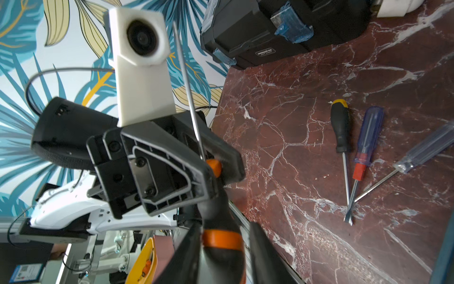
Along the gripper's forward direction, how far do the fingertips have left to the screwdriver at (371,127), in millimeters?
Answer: About 154 mm.
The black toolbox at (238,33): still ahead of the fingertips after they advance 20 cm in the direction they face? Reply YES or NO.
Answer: YES.
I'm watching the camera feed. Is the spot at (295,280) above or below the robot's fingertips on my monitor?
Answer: Below.
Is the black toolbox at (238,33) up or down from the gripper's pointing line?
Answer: Up.
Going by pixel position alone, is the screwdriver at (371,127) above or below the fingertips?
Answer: Above.
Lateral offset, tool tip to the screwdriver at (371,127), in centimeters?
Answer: 21.5 cm to the right.
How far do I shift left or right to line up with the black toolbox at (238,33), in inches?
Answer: 1.3 in to the right.
